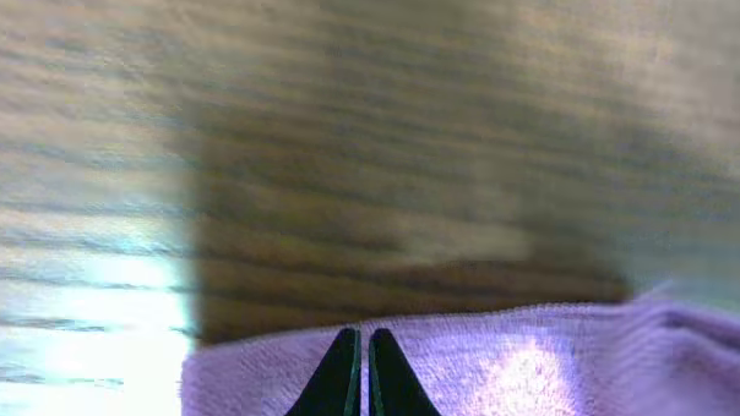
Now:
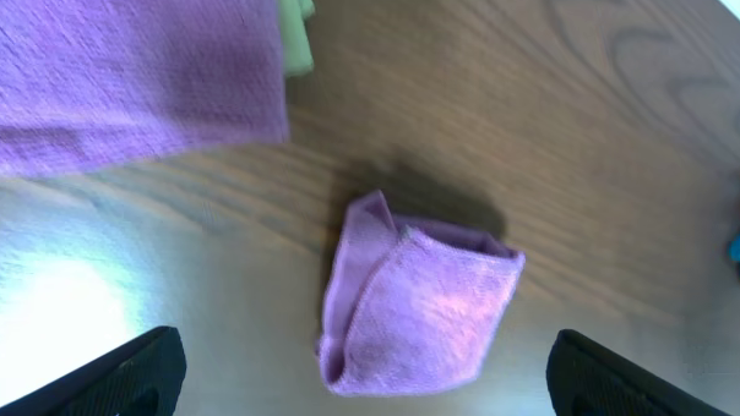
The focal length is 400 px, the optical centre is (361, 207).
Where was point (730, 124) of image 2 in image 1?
out of view
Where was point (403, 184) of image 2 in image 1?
[345, 228]
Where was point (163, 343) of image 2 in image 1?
on the gripper
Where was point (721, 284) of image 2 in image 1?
out of view
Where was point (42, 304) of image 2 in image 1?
out of view
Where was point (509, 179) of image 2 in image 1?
[633, 148]
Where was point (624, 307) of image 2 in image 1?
out of view
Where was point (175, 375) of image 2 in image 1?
on the gripper
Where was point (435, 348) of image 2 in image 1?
out of view
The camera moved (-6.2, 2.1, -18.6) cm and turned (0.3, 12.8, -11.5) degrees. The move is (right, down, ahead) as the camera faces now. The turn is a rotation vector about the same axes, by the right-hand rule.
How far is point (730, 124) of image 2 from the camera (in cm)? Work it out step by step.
Same point in image 1: out of view, so can't triangulate
Depth by eye ~ 46.7 cm
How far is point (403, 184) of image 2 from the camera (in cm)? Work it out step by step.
Same point in image 1: (345, 228)
Lens distortion: small
Without the rotation = (345, 228) rotated by (-0.3, -12.8, 11.5) degrees = (249, 218)
Shift in x = 249 - 403 = -154 px
Pixels from centre = 249 - 361 = -112 px
Depth = (focal length * move right - pixels from centre * move ahead) / shift = (400 * (-6.2) - (-112) * (-18.6)) / (-154) = (-2480 - 2083.2) / (-154) = -4563.2 / (-154) = 29.6 cm
